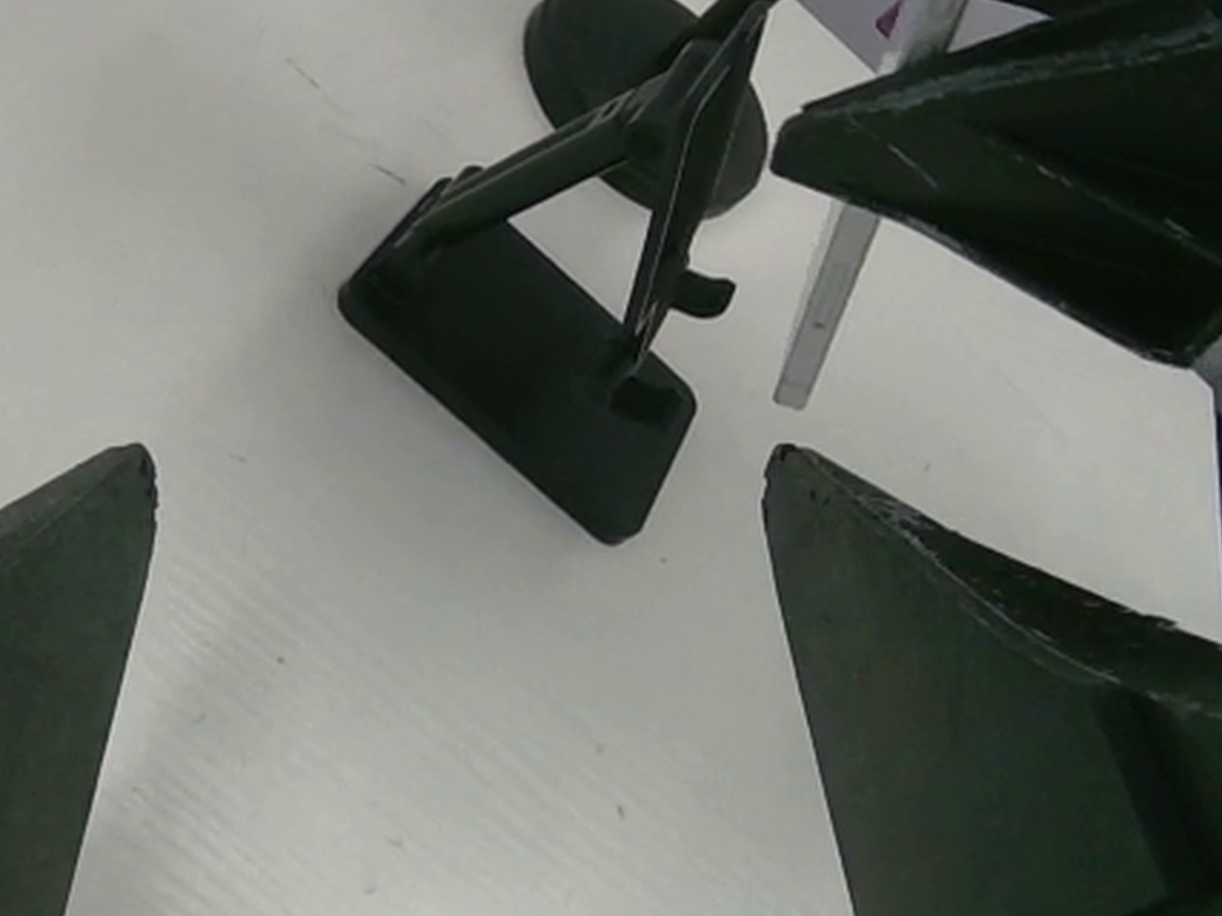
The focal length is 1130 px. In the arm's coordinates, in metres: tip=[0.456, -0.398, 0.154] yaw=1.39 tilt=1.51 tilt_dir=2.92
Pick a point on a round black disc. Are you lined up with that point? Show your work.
Round black disc: pixel (593, 41)
Going straight down, the gripper lands at: (150, 724)
Offset right in the picture ≈ 0.122 m
Offset up in the picture ≈ 0.269 m
Picture right, in the arm's axes = (cos(yaw), sin(yaw)) = (cos(1.39), sin(1.39)) = (0.180, 0.984)
Picture up, in the arm's axes = (-sin(yaw), cos(yaw)) = (-0.984, 0.180)
Move = offset right × picture right + offset up × picture up = 0.122 × (0.180, 0.984) + 0.269 × (-0.984, 0.180) = (-0.243, 0.168) m
Goal = tip + move = (0.456, -0.398) + (-0.243, 0.168) = (0.213, -0.230) m
Distance to move = √((-0.243)² + 0.168²) = 0.295 m
Lined up (within 0.02 m)? 0.295 ≥ 0.02, so no
